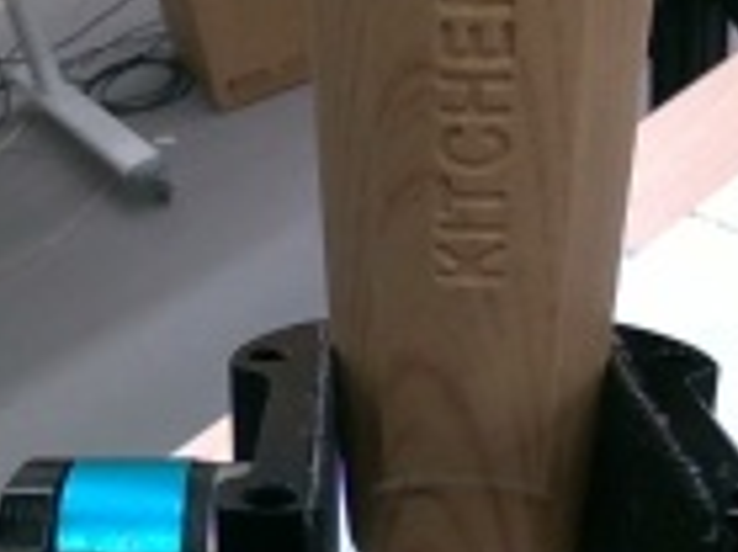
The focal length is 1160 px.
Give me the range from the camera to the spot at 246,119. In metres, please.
2.0 m
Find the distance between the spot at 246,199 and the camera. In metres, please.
1.8 m
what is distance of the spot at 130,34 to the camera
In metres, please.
2.3 m
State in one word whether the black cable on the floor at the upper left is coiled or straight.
Coiled
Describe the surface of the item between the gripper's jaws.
It has a brown wood grain with capital letters engraved along it.
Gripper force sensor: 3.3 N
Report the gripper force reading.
3.3 N
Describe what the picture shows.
A wooden object with engraved lettering is held between black gripper jaws, with a grey floor, a cardboard box, cables and a metal stand leg in the background.
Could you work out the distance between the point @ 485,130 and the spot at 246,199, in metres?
1.7 m
